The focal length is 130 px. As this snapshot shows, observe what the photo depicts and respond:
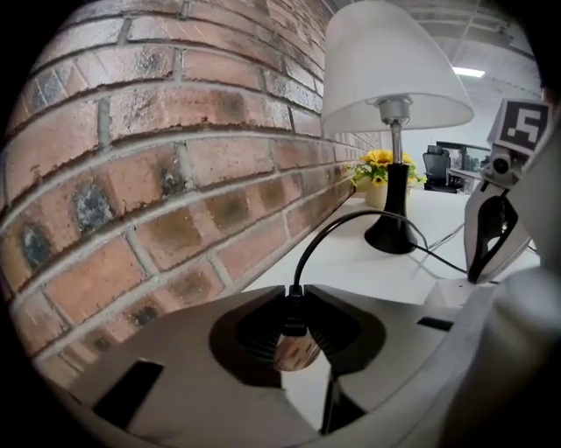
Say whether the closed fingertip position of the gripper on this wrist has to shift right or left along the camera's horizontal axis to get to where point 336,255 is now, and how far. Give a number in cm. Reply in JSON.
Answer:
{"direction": "right", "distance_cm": 6.6}

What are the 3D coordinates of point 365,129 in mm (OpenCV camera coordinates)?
(141, -169, 200)

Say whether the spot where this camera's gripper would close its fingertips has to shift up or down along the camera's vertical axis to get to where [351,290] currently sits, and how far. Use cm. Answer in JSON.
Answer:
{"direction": "down", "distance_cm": 3.1}

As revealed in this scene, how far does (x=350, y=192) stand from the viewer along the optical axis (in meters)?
0.487

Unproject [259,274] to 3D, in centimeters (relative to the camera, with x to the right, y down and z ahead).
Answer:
(-4.5, 8.2, 18.4)

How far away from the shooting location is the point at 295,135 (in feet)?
0.692

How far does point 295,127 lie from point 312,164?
0.082m

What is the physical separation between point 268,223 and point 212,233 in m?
0.081

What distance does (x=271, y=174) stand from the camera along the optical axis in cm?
18.2

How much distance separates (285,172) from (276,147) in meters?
0.041

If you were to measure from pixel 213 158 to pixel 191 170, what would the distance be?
0.084 ft

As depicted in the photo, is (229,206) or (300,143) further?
(300,143)

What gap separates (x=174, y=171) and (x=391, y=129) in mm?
272

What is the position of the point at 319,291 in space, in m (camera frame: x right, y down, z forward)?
(0.021, 0.053, 0.087)

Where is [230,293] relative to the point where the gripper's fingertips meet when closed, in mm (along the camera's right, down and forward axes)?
(-85, 43, 39)

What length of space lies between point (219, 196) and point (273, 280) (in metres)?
0.129

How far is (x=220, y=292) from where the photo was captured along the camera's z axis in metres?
0.138

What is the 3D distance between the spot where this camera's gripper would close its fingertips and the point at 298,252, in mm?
115

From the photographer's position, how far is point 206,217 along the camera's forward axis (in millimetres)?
121

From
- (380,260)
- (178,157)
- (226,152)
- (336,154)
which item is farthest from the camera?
(336,154)

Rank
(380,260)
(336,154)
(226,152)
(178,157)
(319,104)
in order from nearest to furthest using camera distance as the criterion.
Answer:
1. (178,157)
2. (226,152)
3. (380,260)
4. (319,104)
5. (336,154)

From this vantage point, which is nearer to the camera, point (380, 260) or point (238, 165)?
point (238, 165)

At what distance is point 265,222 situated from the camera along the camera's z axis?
185 millimetres

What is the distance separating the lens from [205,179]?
116 mm

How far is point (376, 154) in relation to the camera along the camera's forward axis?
0.308 metres

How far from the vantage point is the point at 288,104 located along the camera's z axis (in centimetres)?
18.6

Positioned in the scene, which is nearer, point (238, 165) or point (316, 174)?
point (238, 165)
